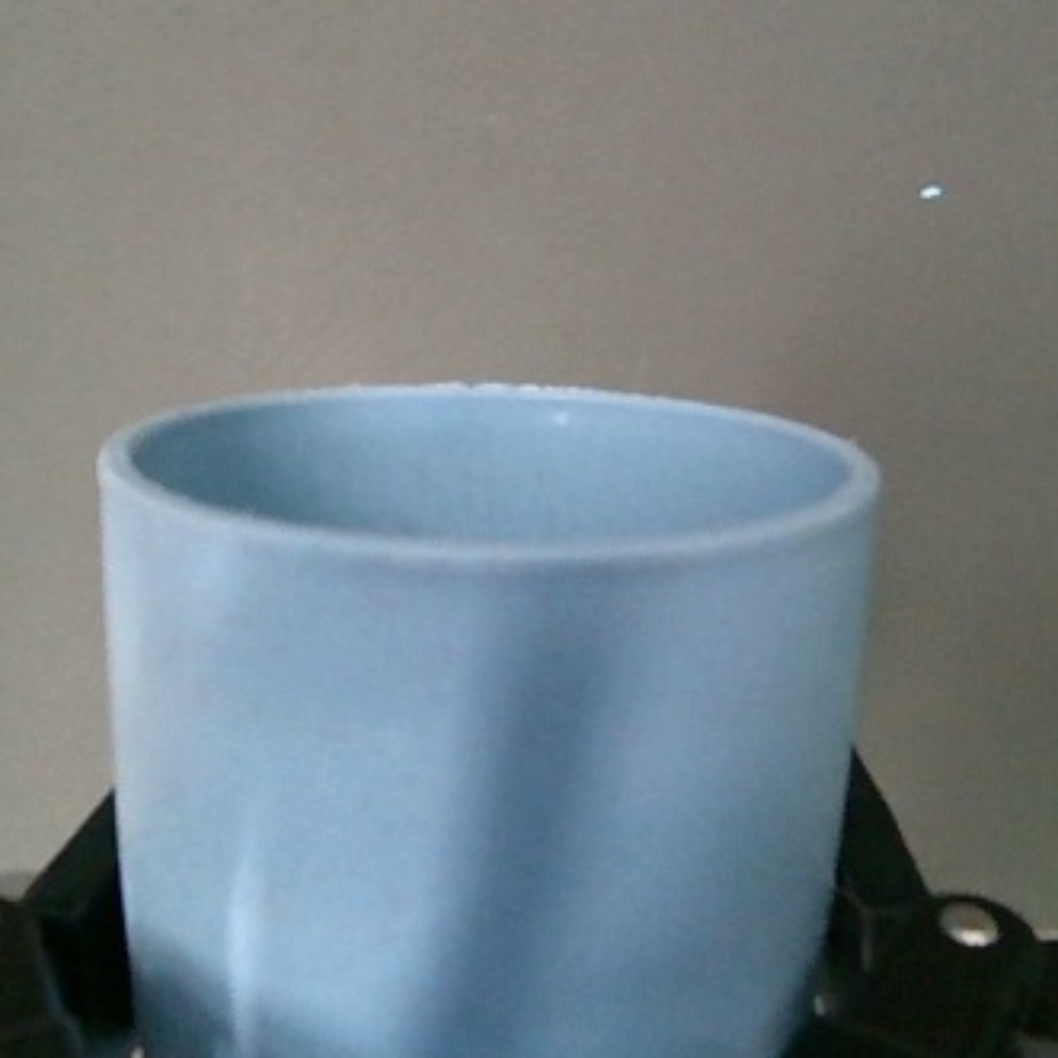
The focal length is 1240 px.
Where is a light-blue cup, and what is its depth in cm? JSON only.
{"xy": [481, 666], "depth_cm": 9.4}
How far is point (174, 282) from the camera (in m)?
0.49
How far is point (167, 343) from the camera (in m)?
0.50
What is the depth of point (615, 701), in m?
0.10
